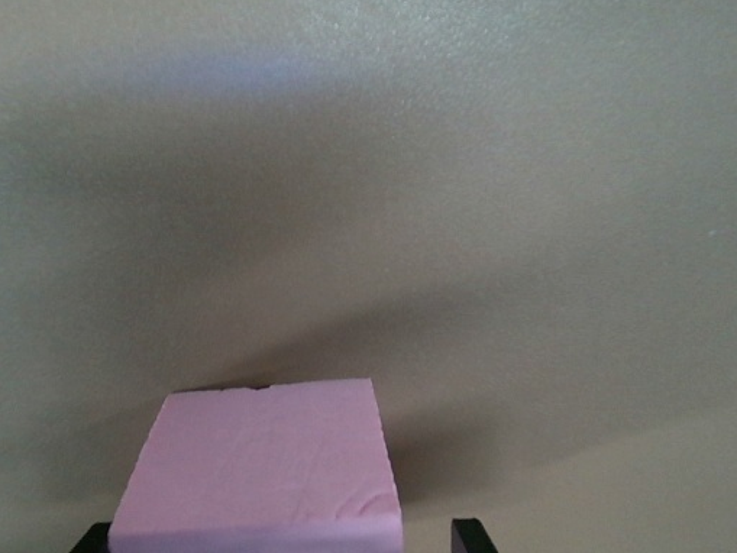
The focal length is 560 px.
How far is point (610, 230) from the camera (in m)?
0.152
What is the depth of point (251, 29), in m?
0.129
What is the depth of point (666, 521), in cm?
19.5
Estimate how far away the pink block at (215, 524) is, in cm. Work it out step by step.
Physical size ~ 5.9 cm
Edge pixels: (113, 524), (400, 524)
Apparent size = 400 - 113 = 287 px
Depth = focal length * physical size / apparent size = 560 * 5.9 / 287 = 11.5 cm
